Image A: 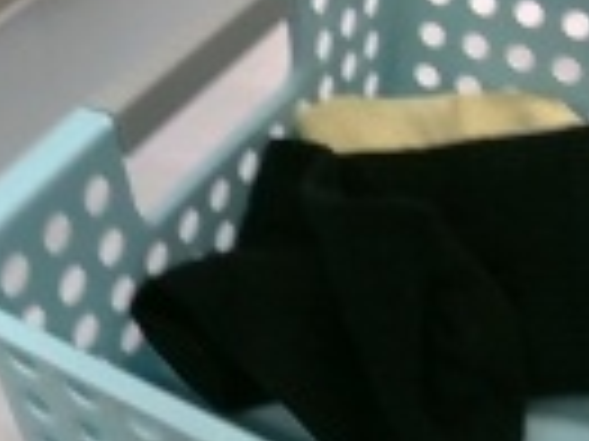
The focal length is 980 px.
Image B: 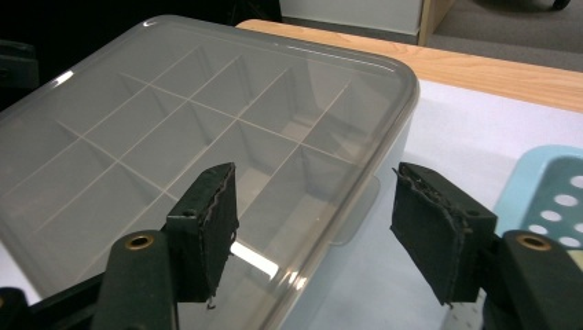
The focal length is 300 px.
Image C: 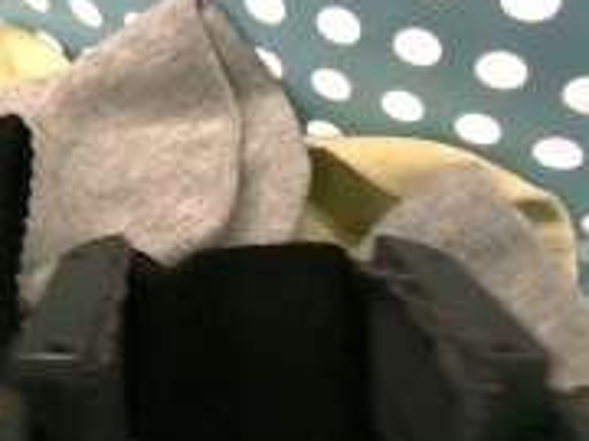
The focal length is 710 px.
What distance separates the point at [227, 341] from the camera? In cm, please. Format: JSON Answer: {"estimate_cm": 8.0}
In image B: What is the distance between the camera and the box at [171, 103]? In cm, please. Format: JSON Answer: {"estimate_cm": 27.5}
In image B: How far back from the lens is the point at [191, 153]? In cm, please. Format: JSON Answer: {"estimate_cm": 23.1}
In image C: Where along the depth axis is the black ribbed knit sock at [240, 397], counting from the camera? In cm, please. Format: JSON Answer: {"estimate_cm": 8.0}
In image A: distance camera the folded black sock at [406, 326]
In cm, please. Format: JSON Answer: {"estimate_cm": 22.8}
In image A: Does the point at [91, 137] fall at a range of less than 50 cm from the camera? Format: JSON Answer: {"estimate": true}
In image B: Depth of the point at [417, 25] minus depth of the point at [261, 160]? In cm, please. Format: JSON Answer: {"estimate_cm": 106.9}
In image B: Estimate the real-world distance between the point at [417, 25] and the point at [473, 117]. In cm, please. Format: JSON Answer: {"estimate_cm": 121.6}
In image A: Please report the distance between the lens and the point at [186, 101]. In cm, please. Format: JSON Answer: {"estimate_cm": 24.8}
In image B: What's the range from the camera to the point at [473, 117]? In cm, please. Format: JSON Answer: {"estimate_cm": 27.1}
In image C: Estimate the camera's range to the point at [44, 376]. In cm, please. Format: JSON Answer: {"estimate_cm": 6.5}
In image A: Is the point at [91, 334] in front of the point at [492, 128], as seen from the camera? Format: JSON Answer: {"estimate": true}
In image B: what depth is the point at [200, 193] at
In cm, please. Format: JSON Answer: {"estimate_cm": 7.8}
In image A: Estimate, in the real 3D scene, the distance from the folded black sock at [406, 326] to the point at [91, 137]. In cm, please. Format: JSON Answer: {"estimate_cm": 8.4}
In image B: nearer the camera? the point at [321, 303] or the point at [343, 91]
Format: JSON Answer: {"estimate": "point at [321, 303]"}
